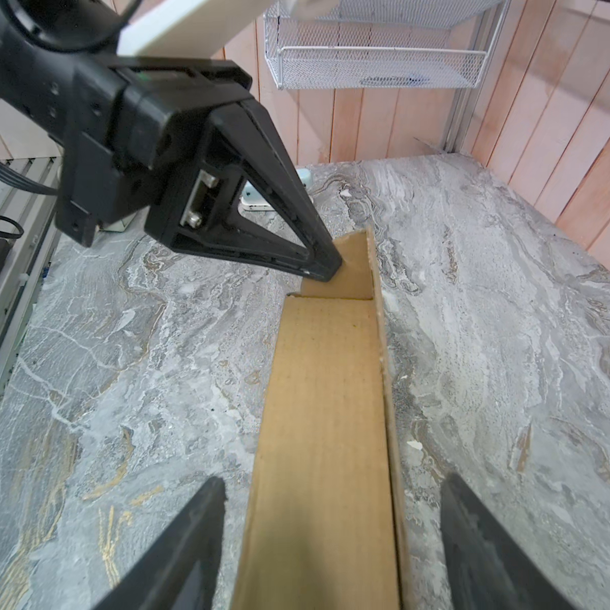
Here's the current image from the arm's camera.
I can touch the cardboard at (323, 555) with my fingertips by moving 5 millimeters left, 30 millimeters down and 2 millimeters forward.
